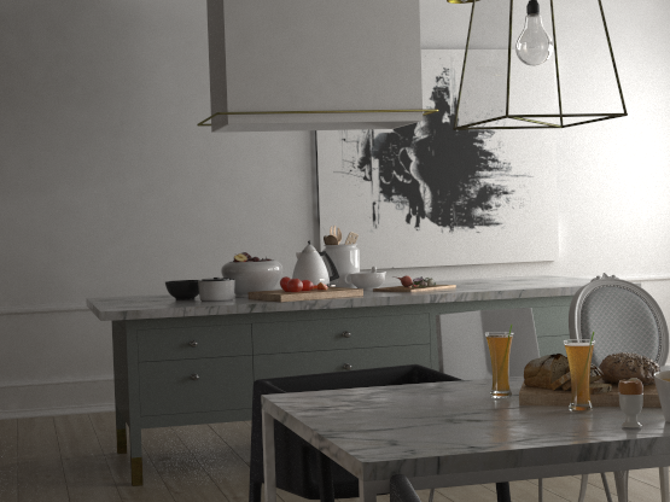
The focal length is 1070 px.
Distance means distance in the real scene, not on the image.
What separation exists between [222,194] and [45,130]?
108 centimetres

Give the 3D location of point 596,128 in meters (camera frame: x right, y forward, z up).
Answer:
(1.65, 6.94, 0.77)

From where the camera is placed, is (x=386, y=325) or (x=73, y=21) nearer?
(x=386, y=325)

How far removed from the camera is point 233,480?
4.34m

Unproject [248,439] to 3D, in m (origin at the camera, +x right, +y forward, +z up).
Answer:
(-0.42, 5.16, -0.91)

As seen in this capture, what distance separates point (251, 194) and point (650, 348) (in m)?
3.09

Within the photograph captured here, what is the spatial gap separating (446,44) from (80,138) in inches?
90.5

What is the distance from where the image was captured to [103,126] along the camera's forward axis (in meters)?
6.03

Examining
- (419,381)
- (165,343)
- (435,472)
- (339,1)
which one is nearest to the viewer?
(435,472)

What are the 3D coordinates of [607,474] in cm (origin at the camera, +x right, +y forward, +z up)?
(108, 433, -89)

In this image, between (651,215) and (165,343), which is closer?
(165,343)

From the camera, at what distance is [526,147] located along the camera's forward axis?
6754 millimetres

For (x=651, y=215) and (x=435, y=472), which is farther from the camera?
(x=651, y=215)

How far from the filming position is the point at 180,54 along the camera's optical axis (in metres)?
6.16

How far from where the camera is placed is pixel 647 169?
704 cm

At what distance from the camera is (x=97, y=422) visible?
5.69 m

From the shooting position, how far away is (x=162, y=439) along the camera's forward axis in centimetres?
520

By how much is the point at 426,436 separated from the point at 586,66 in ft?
16.6

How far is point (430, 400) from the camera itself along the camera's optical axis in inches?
108

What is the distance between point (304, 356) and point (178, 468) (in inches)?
29.5

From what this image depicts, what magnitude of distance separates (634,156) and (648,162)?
111mm

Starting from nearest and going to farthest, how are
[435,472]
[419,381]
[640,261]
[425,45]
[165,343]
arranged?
[435,472], [419,381], [165,343], [425,45], [640,261]

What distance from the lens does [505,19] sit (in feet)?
8.31
